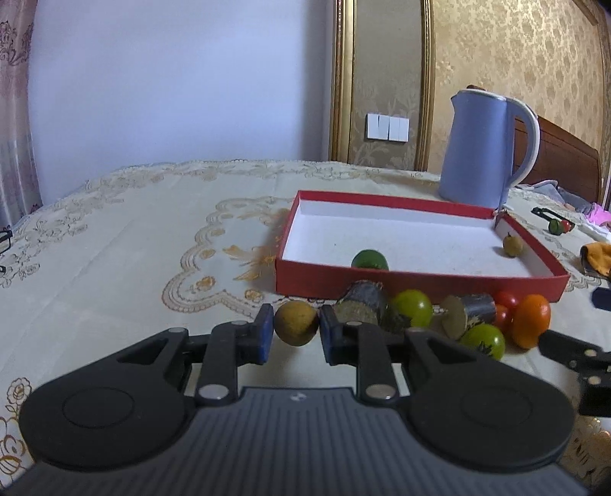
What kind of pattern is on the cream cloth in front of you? Floral, with scrolling borders
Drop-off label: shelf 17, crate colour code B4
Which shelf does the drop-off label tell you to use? The label says to use shelf 17.
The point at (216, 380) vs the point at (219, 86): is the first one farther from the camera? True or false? False.
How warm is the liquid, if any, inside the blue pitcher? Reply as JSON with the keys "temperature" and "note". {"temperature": null, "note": "can't tell from the photo"}
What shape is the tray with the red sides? Rectangular
